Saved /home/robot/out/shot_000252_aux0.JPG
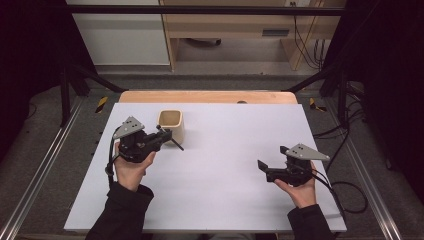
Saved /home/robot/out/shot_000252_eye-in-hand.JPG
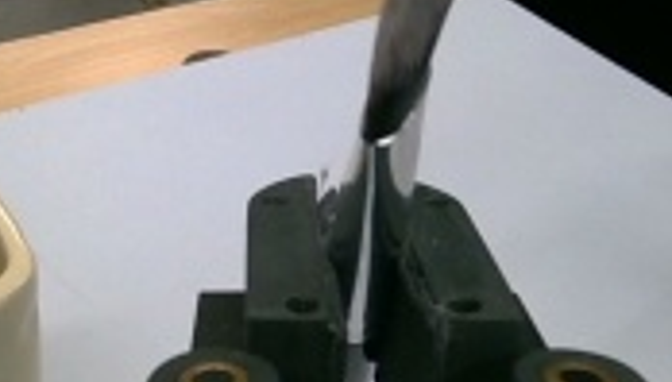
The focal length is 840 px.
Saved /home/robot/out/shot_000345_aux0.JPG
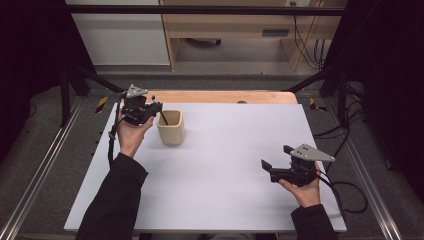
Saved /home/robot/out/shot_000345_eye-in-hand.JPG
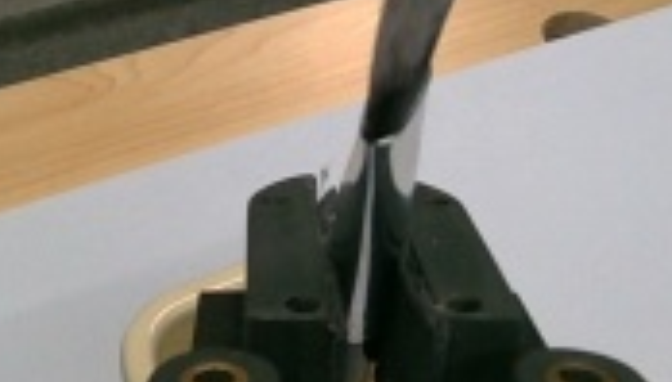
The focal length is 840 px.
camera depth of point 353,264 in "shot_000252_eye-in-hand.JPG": 0.09 meters
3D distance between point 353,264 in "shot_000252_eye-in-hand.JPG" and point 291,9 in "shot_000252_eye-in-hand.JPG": 0.56 meters
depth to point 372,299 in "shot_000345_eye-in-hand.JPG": 0.09 meters
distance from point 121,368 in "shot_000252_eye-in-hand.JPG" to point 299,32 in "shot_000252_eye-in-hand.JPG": 0.34 meters
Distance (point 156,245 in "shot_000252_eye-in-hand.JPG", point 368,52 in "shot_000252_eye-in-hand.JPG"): 0.24 meters
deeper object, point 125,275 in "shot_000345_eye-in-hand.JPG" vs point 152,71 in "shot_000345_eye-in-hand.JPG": Point 152,71 in "shot_000345_eye-in-hand.JPG"
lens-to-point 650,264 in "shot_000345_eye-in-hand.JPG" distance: 0.35 meters
